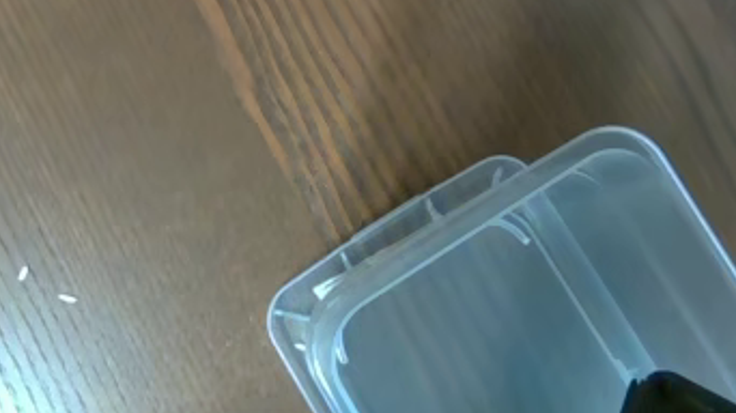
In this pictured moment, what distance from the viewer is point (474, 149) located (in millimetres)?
341

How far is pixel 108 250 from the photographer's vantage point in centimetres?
29.6

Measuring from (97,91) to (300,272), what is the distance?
0.400 ft

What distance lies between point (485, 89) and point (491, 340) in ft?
0.391

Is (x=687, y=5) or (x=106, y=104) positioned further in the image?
(x=687, y=5)

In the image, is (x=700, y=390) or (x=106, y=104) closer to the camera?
(x=700, y=390)

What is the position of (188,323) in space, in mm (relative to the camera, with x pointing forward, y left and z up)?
(302, 79, -51)

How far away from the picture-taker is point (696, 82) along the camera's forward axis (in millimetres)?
374

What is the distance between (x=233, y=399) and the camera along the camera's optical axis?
0.303 metres

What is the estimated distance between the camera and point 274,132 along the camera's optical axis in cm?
31.8

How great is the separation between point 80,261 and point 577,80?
0.253 meters

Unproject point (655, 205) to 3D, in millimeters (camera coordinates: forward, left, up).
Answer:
(253, -98, 1)

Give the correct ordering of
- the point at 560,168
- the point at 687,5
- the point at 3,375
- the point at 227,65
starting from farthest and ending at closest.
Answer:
1. the point at 687,5
2. the point at 227,65
3. the point at 3,375
4. the point at 560,168

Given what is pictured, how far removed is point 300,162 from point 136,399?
4.94 inches

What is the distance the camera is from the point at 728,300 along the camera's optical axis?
0.832ft

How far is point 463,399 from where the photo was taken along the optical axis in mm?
324

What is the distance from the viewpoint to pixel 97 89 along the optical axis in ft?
0.988

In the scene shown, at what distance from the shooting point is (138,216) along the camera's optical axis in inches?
11.84

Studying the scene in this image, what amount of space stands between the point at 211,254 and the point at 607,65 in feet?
0.717

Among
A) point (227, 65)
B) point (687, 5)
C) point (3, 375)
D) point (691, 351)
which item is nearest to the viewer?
point (3, 375)

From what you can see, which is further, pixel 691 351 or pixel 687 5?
pixel 687 5

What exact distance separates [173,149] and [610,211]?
0.600ft

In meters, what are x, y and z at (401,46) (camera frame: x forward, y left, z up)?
(0.337, -0.015, 0.078)
